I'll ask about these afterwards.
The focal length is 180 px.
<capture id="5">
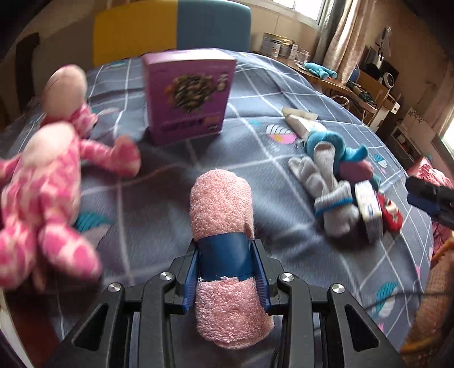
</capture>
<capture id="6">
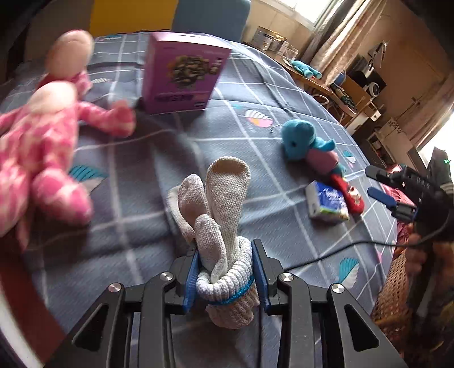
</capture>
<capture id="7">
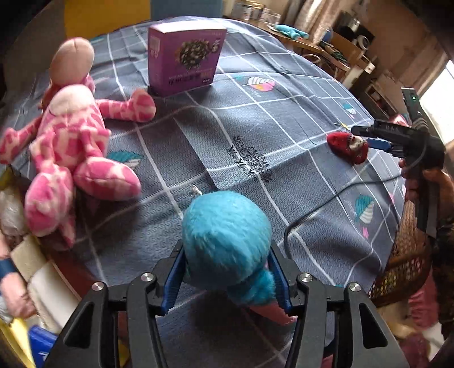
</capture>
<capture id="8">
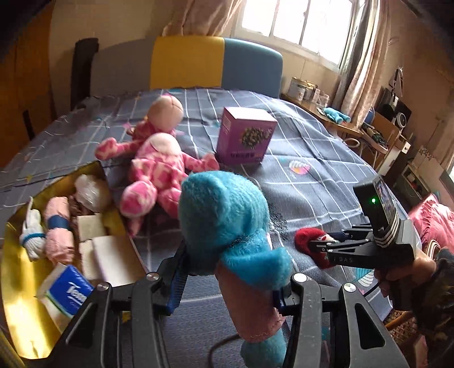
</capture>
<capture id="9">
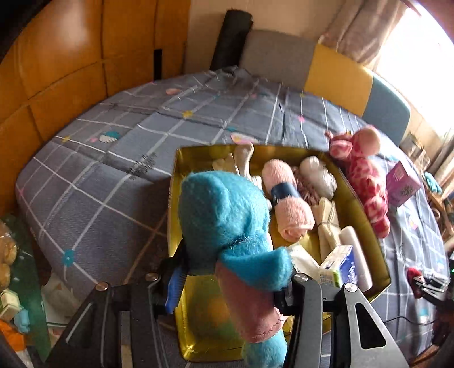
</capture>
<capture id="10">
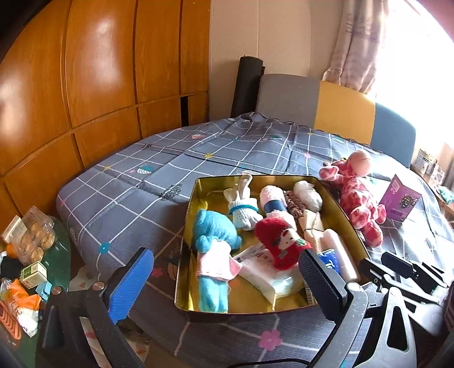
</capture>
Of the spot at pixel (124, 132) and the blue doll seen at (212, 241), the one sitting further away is the spot at pixel (124, 132).
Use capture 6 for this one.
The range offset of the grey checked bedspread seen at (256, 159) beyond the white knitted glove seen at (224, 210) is 0.138 m.
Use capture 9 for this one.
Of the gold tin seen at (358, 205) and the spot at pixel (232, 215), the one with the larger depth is the gold tin seen at (358, 205).
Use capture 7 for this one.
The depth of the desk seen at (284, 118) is 0.268 m.
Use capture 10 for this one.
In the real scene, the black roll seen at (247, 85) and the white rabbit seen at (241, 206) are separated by 1.052 m, point to point.
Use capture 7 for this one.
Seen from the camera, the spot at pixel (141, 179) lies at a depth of 0.168 m.
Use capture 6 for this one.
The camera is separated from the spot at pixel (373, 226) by 0.293 m.
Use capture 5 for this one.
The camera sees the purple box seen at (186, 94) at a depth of 0.169 m.
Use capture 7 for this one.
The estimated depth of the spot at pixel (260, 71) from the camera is 0.331 m.
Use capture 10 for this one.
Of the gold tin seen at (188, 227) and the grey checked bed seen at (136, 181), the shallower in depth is the gold tin.
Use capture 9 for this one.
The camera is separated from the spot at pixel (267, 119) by 0.436 m.
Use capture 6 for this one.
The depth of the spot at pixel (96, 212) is 0.128 m.
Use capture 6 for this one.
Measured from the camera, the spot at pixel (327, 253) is 0.203 m away.
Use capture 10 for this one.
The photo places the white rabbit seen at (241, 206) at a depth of 0.292 m.
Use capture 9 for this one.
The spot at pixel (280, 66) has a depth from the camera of 0.696 m.
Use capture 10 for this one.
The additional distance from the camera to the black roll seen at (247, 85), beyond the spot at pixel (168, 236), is 0.694 m.
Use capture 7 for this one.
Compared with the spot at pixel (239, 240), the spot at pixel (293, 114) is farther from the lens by 0.200 m.
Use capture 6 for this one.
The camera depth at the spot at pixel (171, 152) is 0.186 m.
